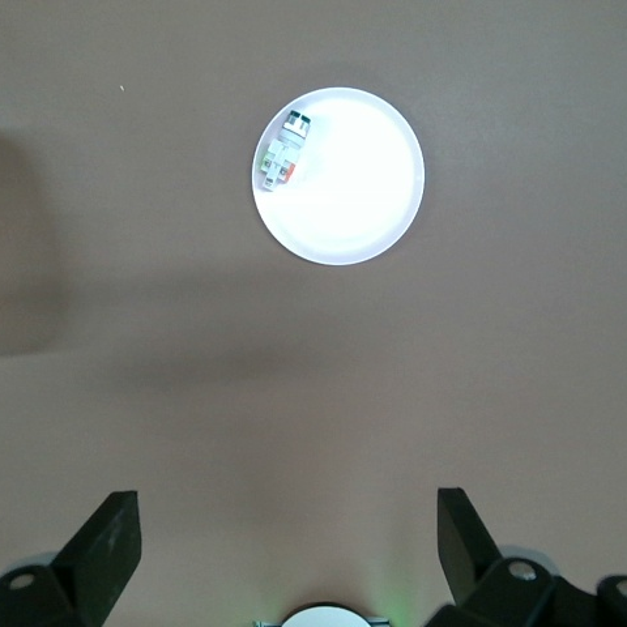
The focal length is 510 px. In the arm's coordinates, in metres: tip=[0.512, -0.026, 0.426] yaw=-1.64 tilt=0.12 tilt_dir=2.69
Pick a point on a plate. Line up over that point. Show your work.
Plate: pixel (349, 201)
Where the gripper would land: (325, 283)
Offset right in the picture ~ 0.028 m
Offset up in the picture ~ 0.092 m
Picture right, in the arm's axes = (cos(yaw), sin(yaw)) = (cos(-1.64), sin(-1.64)) = (-0.069, -0.998)
Picture up, in the arm's axes = (-sin(yaw), cos(yaw)) = (0.998, -0.069)
Move = offset right * picture right + offset up * picture up = 0.028 * (-0.069, -0.998) + 0.092 * (0.998, -0.069) = (0.090, -0.034) m
Goal = tip + move = (0.512, -0.026) + (0.090, -0.034) = (0.602, -0.060) m
Length of the move = sqrt(0.090**2 + (-0.034)**2) = 0.096 m
Already lined up (within 0.02 m)? 0.096 >= 0.02, so no
